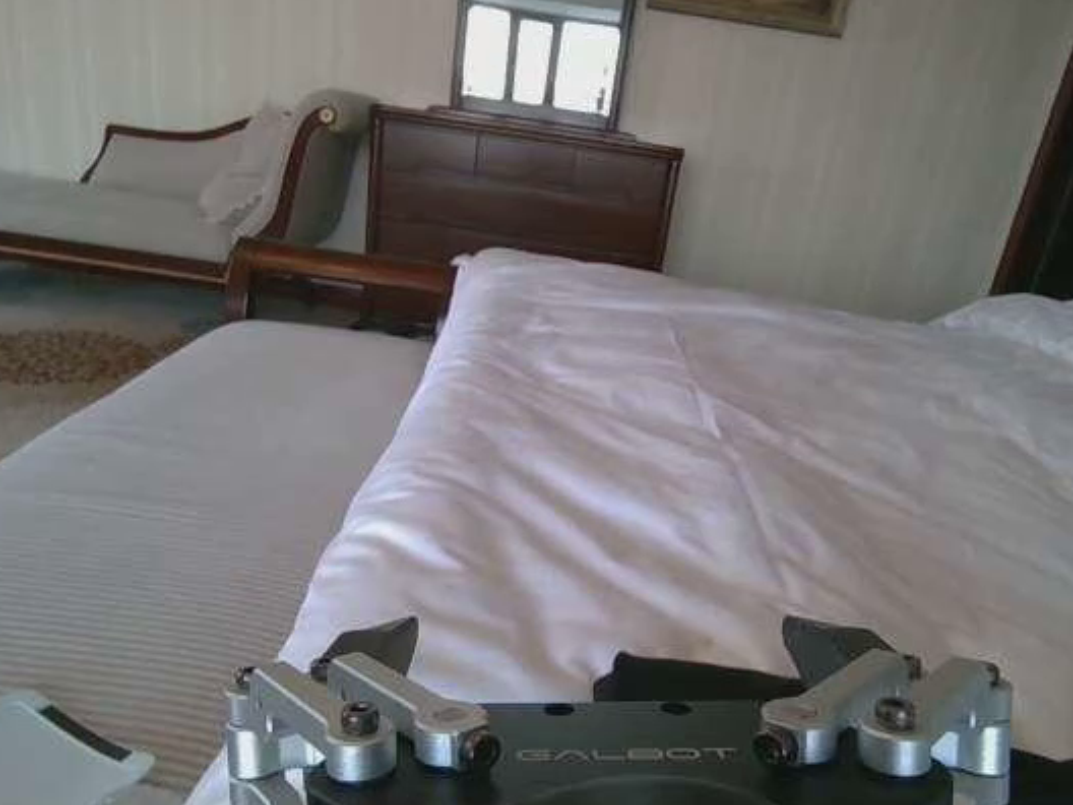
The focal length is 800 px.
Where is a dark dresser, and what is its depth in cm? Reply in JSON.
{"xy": [462, 183], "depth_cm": 296.5}
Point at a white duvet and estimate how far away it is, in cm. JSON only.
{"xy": [647, 464], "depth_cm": 70.1}
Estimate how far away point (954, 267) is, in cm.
355.0
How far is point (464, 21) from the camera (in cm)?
314.2
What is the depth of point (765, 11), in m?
3.175
